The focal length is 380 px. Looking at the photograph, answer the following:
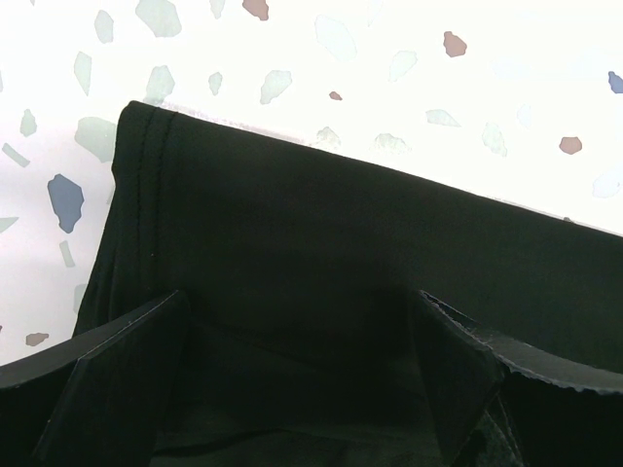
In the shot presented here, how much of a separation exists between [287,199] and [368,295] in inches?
2.15

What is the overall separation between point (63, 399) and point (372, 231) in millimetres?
120

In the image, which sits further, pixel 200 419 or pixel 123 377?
pixel 200 419

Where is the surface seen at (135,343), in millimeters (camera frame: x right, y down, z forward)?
(-51, 30, 105)

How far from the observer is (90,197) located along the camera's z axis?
5.67 inches

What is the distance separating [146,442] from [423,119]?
0.149 m

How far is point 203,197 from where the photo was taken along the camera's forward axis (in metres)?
0.152

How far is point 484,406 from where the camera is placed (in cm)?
8.5

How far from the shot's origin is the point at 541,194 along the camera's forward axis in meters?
0.161

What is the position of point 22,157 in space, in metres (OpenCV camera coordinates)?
(-0.110, -0.030, 0.140)

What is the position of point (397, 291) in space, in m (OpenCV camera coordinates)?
(0.035, 0.024, 0.169)

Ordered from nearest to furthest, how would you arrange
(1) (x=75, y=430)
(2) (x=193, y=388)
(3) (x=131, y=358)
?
(1) (x=75, y=430)
(3) (x=131, y=358)
(2) (x=193, y=388)

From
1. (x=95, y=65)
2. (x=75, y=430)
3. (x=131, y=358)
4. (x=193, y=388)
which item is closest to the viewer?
(x=75, y=430)

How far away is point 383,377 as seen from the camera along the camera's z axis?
0.171m

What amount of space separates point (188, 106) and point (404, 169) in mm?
88

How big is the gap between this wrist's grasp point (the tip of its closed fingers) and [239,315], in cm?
3.0

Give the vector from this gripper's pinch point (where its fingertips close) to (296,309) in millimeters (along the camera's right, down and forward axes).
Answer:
(-1, 7, 15)

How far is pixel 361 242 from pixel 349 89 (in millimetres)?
62

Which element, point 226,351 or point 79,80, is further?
point 226,351

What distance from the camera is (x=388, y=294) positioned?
16.8 cm

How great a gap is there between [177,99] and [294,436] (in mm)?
151

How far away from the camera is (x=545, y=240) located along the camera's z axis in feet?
0.553

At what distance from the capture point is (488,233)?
0.167 metres

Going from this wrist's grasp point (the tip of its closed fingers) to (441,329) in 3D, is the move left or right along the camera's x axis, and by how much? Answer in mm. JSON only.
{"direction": "right", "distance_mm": 45}

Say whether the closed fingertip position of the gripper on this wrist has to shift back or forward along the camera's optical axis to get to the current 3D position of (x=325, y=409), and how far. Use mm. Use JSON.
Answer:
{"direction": "forward", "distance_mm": 20}

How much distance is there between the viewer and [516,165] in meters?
0.159

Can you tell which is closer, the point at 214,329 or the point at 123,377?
the point at 123,377
